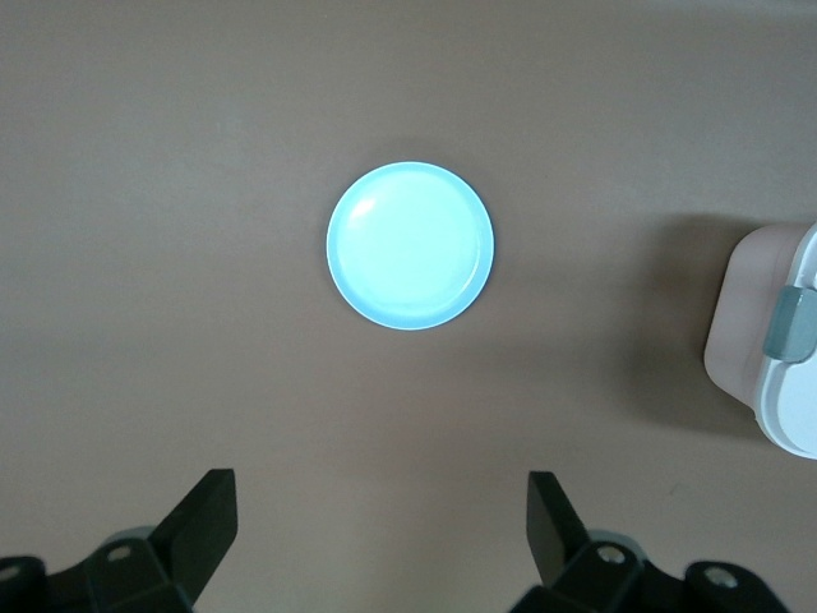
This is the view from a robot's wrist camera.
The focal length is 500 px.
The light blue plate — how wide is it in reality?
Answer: about 18.6 cm
